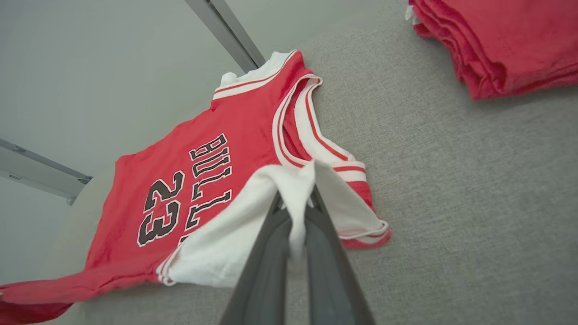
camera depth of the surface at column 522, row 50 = 13 centimeters.
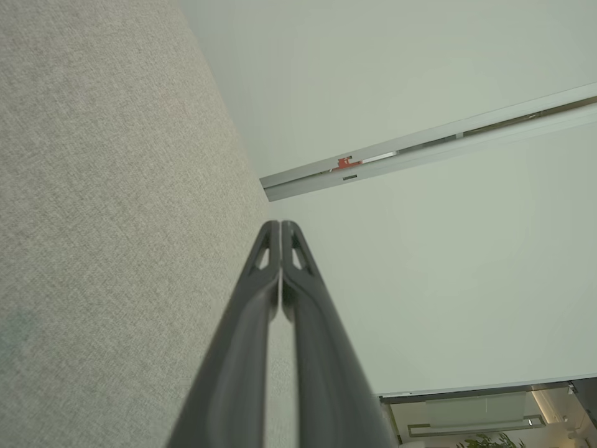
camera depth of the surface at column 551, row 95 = 62 centimeters.
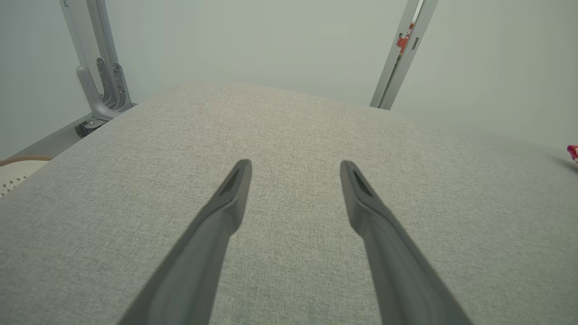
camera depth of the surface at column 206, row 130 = 31 centimeters.
